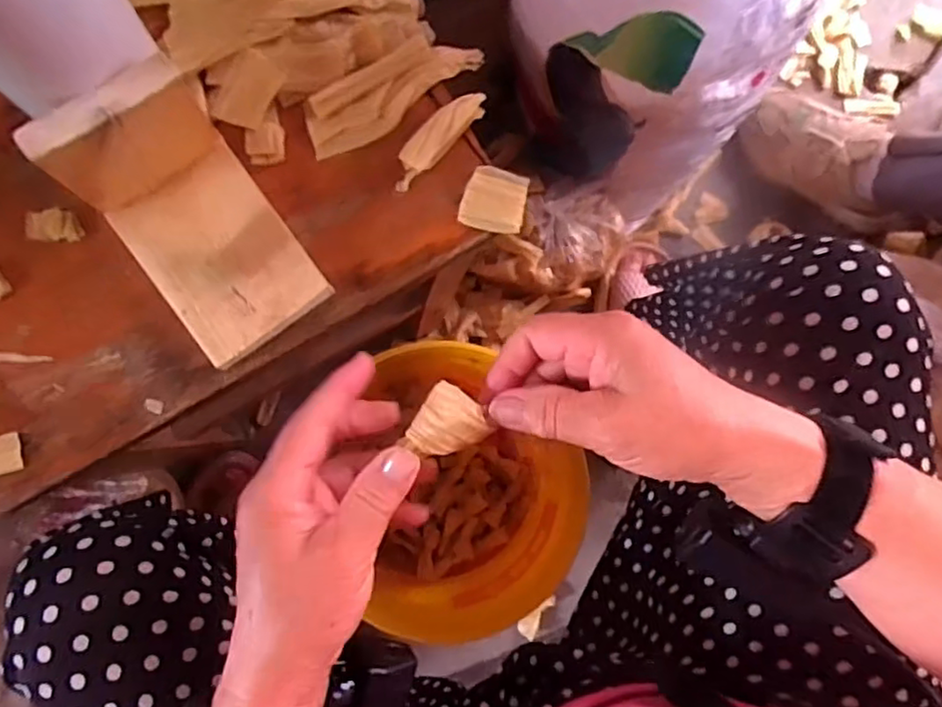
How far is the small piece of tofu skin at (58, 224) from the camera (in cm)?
36.1
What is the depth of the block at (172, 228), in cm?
33.0
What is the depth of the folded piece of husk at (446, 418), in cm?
29.7
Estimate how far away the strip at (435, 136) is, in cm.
37.5
